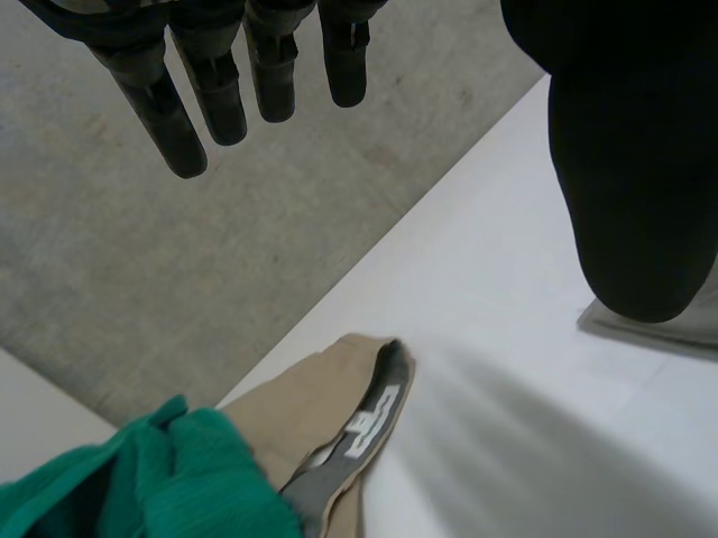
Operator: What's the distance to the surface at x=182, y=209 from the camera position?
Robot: Approximately 65.7 cm.
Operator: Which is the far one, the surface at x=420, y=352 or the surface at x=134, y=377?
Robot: The surface at x=134, y=377 is farther.
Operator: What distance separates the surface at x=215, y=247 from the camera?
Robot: About 68.0 cm.
